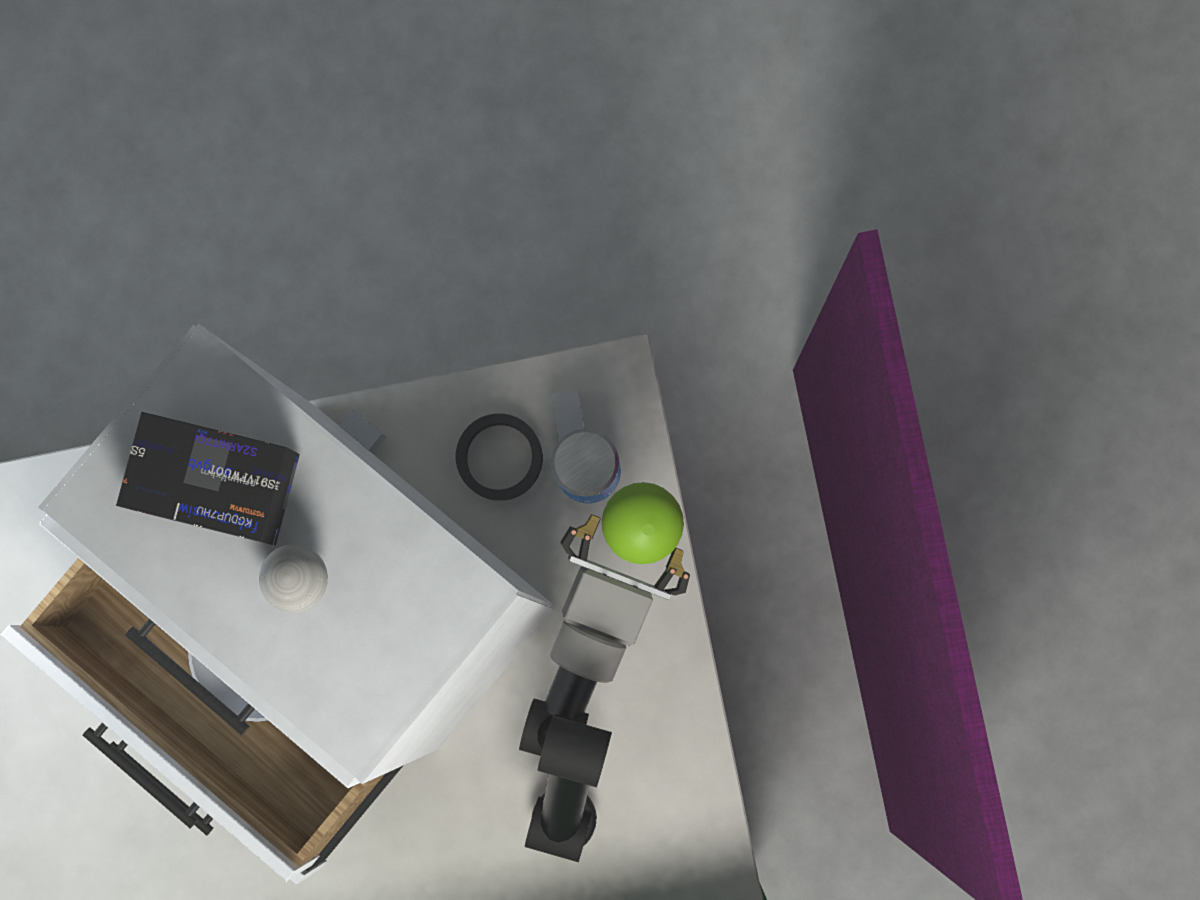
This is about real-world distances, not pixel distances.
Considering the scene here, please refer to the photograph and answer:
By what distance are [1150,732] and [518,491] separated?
114.8 centimetres

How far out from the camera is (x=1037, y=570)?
2.820 metres

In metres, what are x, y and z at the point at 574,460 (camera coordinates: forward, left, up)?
(2.085, 0.028, -0.011)

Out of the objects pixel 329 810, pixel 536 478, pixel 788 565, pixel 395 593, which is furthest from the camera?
pixel 788 565

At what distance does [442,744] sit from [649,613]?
10.89 inches

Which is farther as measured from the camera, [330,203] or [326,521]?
[330,203]

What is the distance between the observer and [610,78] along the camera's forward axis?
2.917m

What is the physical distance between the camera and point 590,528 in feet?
6.361

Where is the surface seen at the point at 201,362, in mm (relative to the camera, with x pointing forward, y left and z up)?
(1649, 343, 75)

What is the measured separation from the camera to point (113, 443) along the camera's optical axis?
1644mm

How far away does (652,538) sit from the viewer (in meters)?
1.909

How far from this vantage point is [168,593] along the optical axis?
64.13 inches

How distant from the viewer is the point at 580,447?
2087mm

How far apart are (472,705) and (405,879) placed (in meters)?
0.213

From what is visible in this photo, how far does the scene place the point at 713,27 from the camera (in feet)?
9.581

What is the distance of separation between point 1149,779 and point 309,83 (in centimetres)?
162.6

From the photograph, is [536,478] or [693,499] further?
[693,499]

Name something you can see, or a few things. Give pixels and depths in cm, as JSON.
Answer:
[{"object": "box", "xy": [208, 478], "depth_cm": 157.9}]
